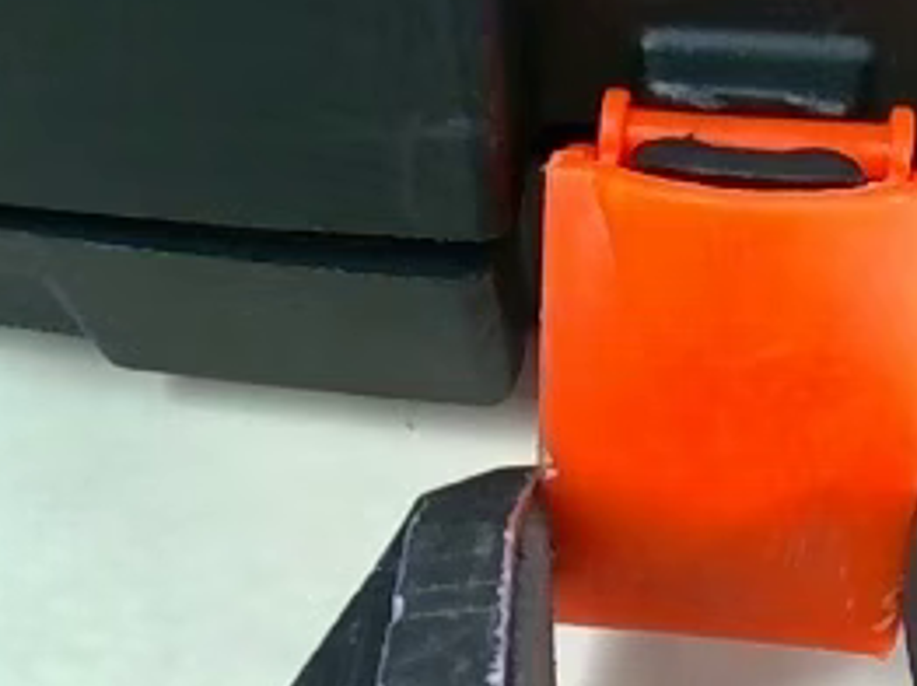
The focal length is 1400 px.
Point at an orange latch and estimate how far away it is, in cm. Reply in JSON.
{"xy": [729, 390], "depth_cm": 9.1}
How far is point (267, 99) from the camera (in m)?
0.096
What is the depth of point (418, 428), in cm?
13.8
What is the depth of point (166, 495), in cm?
13.5
